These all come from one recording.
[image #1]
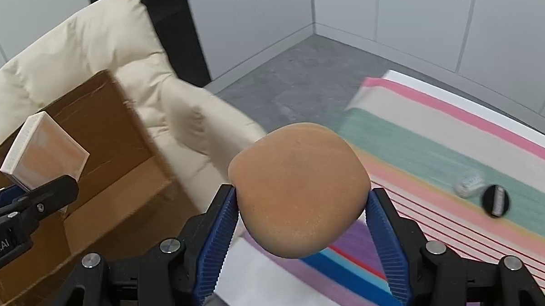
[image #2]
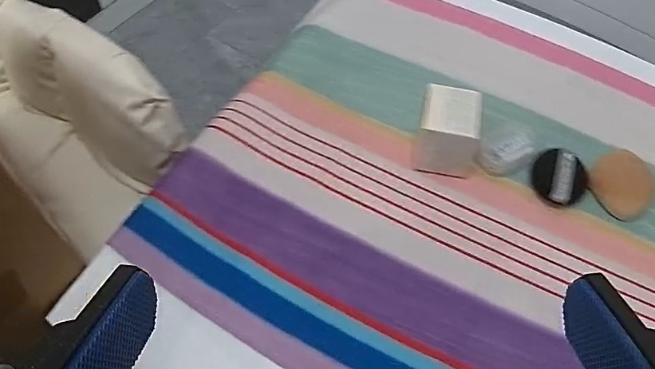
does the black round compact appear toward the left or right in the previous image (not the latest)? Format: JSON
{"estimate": "right"}
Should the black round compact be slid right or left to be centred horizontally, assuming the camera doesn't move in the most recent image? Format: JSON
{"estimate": "left"}
